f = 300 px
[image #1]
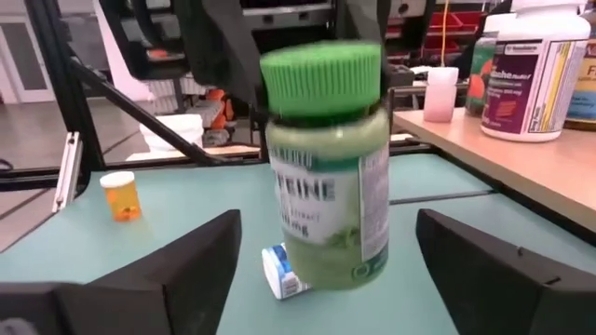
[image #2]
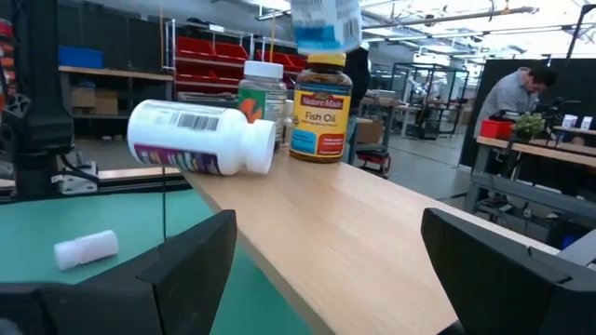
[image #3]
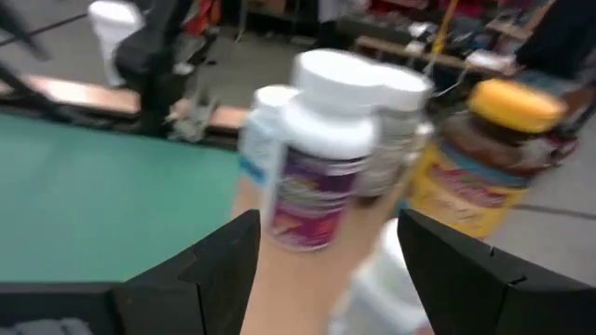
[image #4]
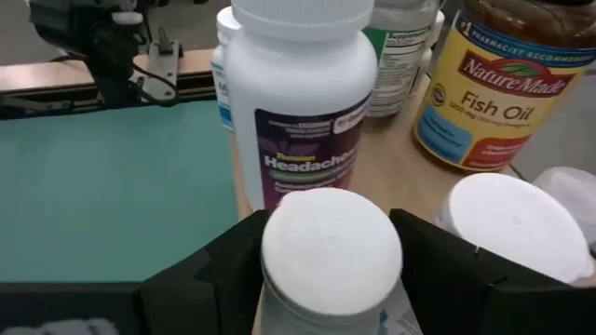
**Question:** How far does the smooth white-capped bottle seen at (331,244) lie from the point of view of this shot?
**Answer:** 84 mm.

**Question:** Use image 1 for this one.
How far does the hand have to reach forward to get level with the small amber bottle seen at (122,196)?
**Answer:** 306 mm.

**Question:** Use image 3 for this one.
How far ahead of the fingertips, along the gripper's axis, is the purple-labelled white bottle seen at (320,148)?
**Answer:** 58 mm.

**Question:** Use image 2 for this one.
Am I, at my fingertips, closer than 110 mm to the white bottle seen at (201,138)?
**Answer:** No.

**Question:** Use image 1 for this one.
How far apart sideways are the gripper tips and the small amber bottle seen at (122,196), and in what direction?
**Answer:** Left: 275 mm.

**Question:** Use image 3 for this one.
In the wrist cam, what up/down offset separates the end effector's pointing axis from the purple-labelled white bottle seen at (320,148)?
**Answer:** Up: 10 mm.

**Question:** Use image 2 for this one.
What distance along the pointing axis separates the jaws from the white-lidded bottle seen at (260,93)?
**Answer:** 282 mm.

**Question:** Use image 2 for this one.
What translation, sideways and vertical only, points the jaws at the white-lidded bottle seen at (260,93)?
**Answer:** Left: 58 mm, then up: 13 mm.

